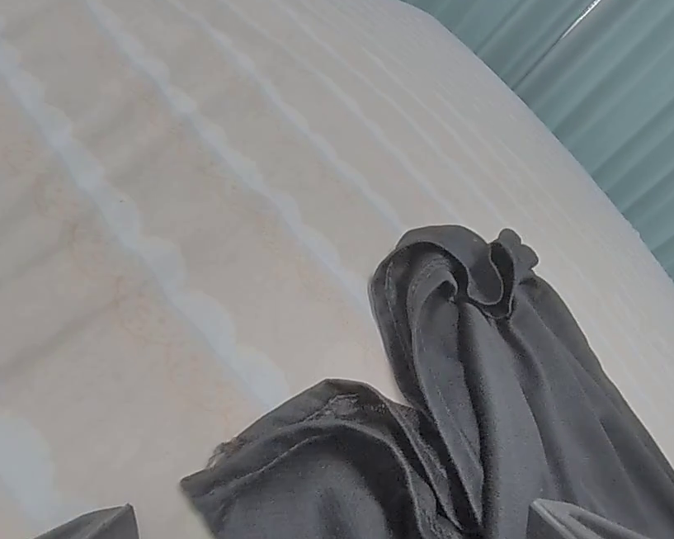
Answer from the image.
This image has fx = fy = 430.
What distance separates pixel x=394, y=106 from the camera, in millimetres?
396 millimetres
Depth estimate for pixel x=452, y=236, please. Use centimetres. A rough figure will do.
22 centimetres
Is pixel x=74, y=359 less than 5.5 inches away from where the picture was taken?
Yep
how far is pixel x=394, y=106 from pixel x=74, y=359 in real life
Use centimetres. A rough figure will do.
36 centimetres
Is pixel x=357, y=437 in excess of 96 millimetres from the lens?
Yep
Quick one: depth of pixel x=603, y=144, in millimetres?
1347 millimetres
